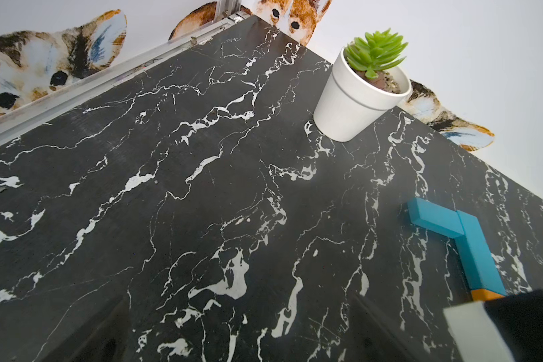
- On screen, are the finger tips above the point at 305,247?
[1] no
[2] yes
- 1
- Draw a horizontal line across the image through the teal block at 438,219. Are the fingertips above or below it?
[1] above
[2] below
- 2
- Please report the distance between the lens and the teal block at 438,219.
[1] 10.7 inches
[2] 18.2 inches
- 1
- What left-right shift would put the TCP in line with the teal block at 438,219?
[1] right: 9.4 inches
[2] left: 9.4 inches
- 1
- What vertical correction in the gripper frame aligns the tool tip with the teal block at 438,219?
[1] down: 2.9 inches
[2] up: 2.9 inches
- 1
